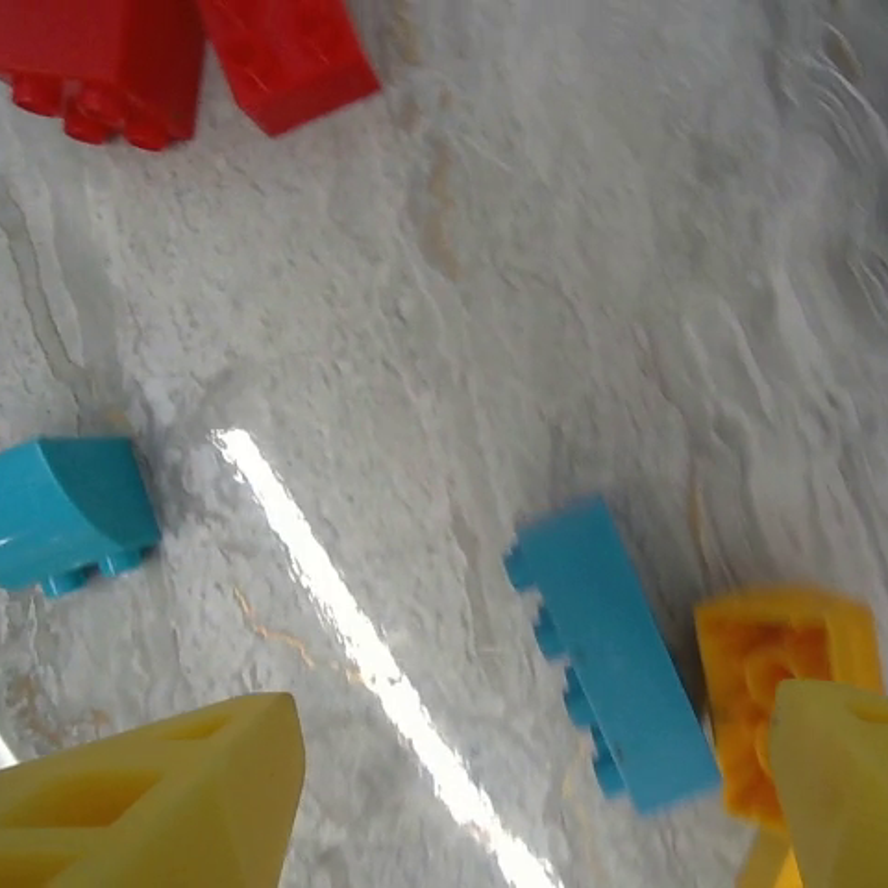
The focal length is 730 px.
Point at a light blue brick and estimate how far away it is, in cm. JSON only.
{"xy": [607, 676], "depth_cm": 14.6}
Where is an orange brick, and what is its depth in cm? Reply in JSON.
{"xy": [739, 700], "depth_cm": 15.6}
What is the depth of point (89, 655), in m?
0.19
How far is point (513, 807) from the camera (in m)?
0.18
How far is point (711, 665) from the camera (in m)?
0.16
